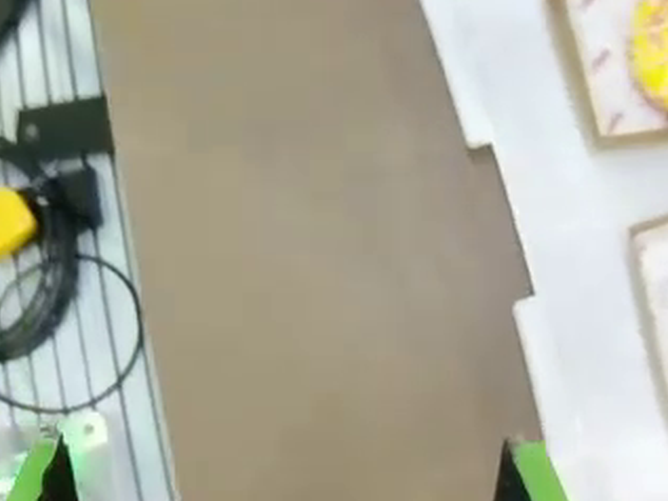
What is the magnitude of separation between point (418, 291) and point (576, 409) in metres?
0.124

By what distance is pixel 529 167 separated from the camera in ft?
1.558

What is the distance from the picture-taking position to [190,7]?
54.3cm

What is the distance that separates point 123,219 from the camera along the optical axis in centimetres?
68.3

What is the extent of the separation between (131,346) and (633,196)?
437mm

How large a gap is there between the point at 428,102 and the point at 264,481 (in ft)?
0.886

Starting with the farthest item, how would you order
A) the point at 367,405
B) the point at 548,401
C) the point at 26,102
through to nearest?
the point at 26,102 → the point at 367,405 → the point at 548,401

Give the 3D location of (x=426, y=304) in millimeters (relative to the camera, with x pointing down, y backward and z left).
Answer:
(34, -480, -59)

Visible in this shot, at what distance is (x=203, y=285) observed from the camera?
19.98 inches

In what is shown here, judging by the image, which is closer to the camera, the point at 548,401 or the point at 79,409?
the point at 548,401

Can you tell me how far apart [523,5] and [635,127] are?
0.111 meters

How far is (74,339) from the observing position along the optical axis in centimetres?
67.4

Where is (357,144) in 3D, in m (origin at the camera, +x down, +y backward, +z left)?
(-0.070, -0.504, -0.016)

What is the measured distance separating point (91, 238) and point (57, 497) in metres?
0.588

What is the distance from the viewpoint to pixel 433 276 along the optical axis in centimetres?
48.1

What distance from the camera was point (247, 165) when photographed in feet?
1.689

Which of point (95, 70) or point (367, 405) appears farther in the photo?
point (95, 70)

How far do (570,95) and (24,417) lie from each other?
545 mm

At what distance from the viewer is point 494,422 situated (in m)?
0.461

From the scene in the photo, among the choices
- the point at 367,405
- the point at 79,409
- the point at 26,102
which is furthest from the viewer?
the point at 26,102

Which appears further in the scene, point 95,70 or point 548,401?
point 95,70

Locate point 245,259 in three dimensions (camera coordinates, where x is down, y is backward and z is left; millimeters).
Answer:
(6, -505, 58)

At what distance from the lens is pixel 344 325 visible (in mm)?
486
